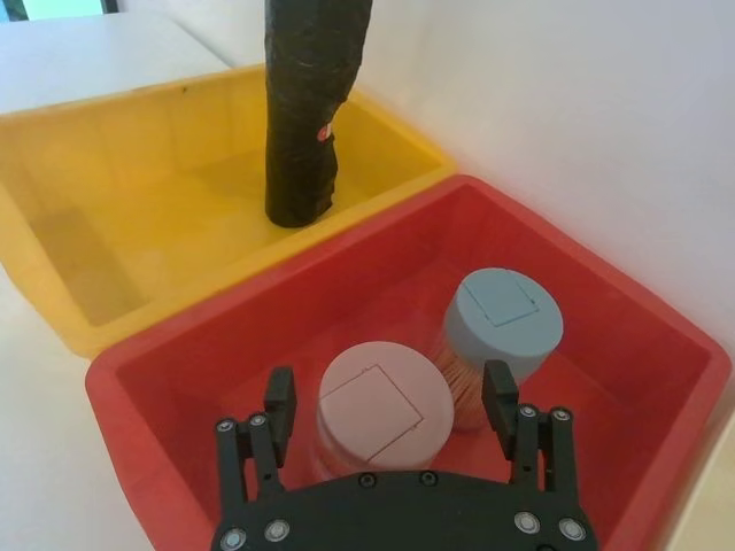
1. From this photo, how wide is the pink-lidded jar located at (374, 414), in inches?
Probably around 1.9 inches.
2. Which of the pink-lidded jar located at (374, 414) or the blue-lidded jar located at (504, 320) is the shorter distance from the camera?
It looks like the pink-lidded jar is nearer.
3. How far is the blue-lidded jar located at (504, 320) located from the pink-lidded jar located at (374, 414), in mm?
76 millimetres
